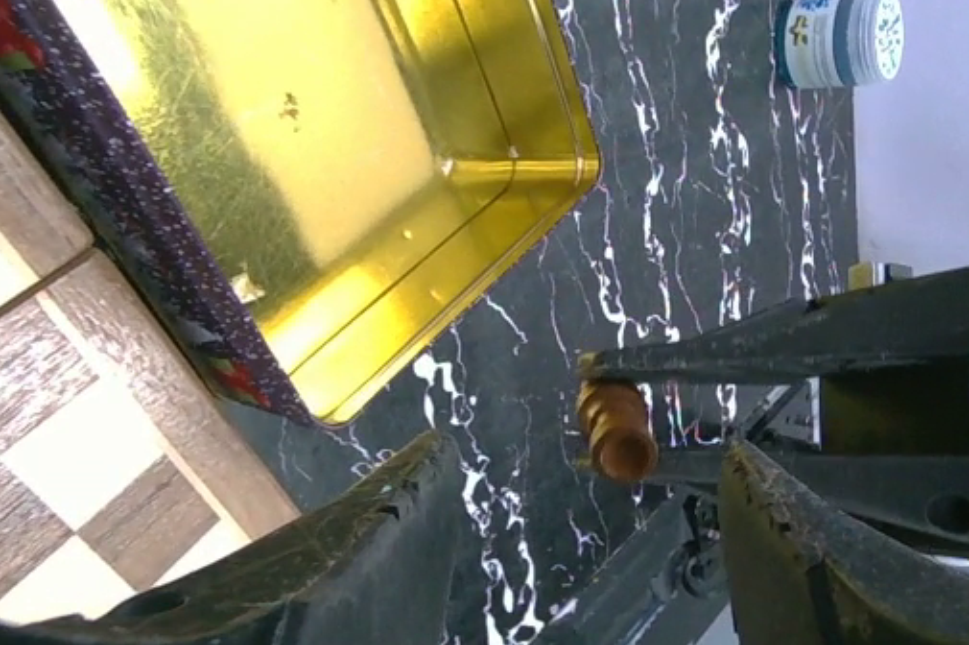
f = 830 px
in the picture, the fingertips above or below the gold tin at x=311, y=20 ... below
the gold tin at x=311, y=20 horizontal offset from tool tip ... 9.8 centimeters left
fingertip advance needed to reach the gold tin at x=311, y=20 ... 19.0 centimeters
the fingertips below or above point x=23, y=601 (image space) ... above
